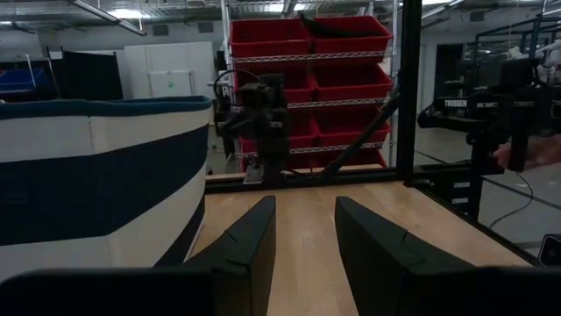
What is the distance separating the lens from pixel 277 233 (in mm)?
521

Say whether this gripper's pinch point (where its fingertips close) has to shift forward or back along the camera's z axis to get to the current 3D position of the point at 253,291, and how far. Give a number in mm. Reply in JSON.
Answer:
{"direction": "back", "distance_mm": 49}

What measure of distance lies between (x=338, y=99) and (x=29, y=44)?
5.086m

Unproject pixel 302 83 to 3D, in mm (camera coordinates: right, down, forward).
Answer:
(152, -572, 2113)

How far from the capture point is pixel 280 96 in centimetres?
66.7

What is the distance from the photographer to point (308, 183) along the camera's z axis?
76.7cm

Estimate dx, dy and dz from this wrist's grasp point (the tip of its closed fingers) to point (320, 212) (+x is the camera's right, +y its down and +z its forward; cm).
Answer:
(6.9, 9.0, 48.5)

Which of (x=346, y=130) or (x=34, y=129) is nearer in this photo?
(x=34, y=129)

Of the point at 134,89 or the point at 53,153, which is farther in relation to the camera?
the point at 134,89

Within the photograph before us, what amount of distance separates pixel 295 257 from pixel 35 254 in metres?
0.321

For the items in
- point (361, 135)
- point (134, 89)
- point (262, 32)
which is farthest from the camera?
point (134, 89)

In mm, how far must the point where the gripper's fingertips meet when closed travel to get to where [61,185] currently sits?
168

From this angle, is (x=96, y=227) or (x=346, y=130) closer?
(x=96, y=227)

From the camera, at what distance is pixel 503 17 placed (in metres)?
4.602

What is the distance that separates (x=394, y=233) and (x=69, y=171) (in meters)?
0.197

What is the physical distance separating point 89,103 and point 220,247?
6.81 inches

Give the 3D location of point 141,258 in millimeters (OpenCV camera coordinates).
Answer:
(-133, 92, 266)

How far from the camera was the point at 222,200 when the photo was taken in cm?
70.7

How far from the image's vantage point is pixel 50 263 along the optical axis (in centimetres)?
19.6

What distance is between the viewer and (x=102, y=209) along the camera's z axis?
20.6cm

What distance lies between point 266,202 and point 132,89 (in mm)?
4496

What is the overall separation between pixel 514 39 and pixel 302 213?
18.863 ft

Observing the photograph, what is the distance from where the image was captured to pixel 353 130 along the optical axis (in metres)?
2.253

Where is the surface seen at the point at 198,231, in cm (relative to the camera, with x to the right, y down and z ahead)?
(-15.5, 13.0, 52.3)

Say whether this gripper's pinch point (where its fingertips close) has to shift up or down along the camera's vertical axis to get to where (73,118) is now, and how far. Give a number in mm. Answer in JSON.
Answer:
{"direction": "up", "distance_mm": 46}

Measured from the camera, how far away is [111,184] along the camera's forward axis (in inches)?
8.38

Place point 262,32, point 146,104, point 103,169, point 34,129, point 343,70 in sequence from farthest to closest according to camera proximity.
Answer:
point 343,70, point 262,32, point 146,104, point 103,169, point 34,129
